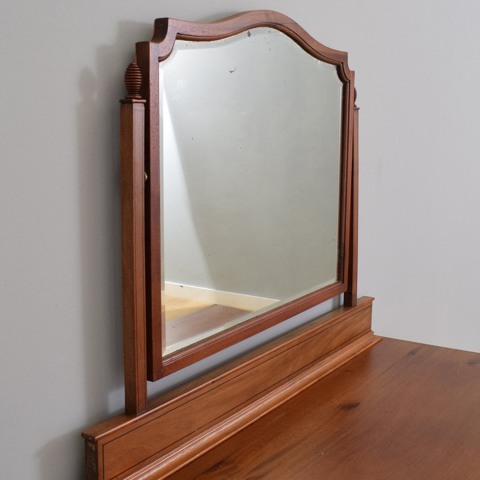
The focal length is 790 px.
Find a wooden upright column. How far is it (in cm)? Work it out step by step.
Pixel: (134, 243)
Edge pixels: (132, 63), (134, 414)
Size in pixels = √((134 - 132)² + (414 - 63)²) = 351 px
Physical size ≈ 55.2 cm
Depth = focal length × physical size / size in pixels = 790 × 55.2 / 351 = 124.2 cm
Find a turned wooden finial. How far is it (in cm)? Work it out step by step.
Pixel: (133, 81)
Edge pixels: (132, 62), (133, 98)
Size in pixels = √((133 - 132)² + (98 - 62)²) = 36 px
Physical size ≈ 5.6 cm
Depth = focal length × physical size / size in pixels = 790 × 5.6 / 36 = 122.9 cm
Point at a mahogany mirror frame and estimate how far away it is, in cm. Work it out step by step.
Pixel: (149, 203)
Edge pixels: (141, 411), (247, 13)
Size in pixels = √((247 - 141)² + (411 - 13)²) = 412 px
Physical size ≈ 66.4 cm
Depth = focal length × physical size / size in pixels = 790 × 66.4 / 412 = 127.3 cm
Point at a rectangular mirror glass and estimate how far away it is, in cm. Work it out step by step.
Pixel: (245, 181)
Edge pixels: (228, 327), (262, 27)
Size in pixels = √((262 - 228)² + (327 - 27)²) = 302 px
Physical size ≈ 57.5 cm
Depth = focal length × physical size / size in pixels = 790 × 57.5 / 302 = 150.4 cm
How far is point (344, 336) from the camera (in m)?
1.885
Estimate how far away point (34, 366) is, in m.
1.171
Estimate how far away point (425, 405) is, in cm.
157.6
